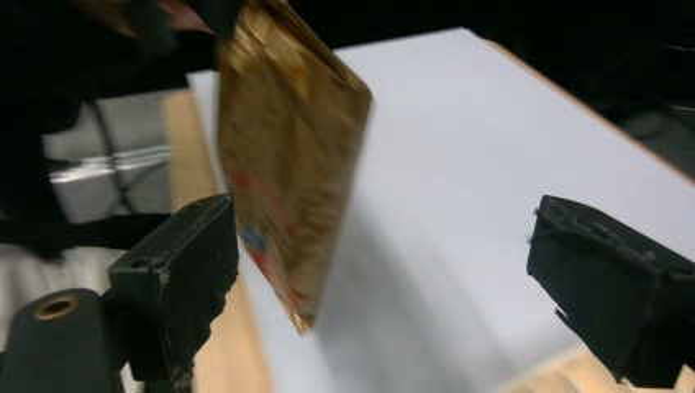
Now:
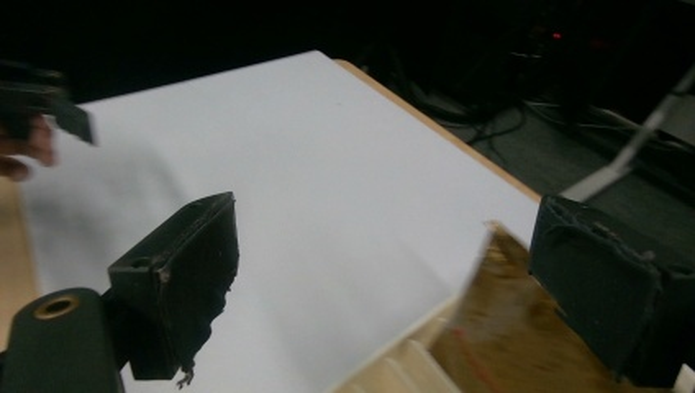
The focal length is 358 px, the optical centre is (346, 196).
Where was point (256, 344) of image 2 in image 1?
[428, 312]
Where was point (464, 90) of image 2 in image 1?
[596, 86]
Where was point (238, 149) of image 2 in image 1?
[395, 121]
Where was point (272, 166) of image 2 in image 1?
[430, 141]
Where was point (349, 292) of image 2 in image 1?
[520, 279]
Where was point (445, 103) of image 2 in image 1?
hidden
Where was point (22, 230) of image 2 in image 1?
[210, 170]
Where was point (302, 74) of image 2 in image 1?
[452, 51]
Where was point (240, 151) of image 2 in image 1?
[397, 122]
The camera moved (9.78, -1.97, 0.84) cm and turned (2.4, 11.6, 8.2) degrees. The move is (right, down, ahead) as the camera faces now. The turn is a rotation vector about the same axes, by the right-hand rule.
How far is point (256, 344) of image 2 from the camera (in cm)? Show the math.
Match in image 1: (428, 312)
Lens distortion: small
With the camera's turn undone = (428, 312) rotated by (-2.4, -11.6, -8.2) degrees = (371, 317)
Disparity in x = 371 - 256 = 115 px
Pixels from centre = 371 - 346 = 25 px
Depth = (focal length × move right - pixels from centre × move ahead) / disparity = (358 × 9.78 - 25 × 0.84) / 115 = (3501.24 - 21) / 115 = 3480.24 / 115 = 30.3 cm
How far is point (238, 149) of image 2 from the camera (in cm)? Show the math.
Match in image 1: (395, 121)
Lens distortion: small
With the camera's turn undone = (395, 121) rotated by (-2.4, -11.6, -8.2) degrees = (312, 136)
Disparity in x = 312 - 238 = 74 px
Pixels from centre = 312 - 346 = -34 px
Depth = (focal length × move right - pixels from centre × move ahead) / disparity = (358 × 9.78 - (-34) × 0.84) / 74 = (3501.24 - (-28.56)) / 74 = 3529.8 / 74 = 47.7 cm
